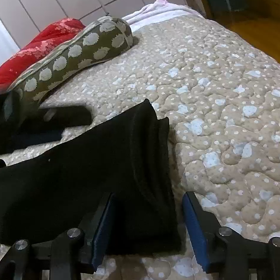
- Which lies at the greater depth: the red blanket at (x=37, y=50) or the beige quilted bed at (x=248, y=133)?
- The red blanket
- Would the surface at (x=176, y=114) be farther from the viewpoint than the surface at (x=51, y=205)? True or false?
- True
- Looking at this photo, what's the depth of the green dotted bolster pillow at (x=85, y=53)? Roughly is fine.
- 396 mm
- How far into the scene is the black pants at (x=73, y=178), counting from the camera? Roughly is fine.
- 151 mm
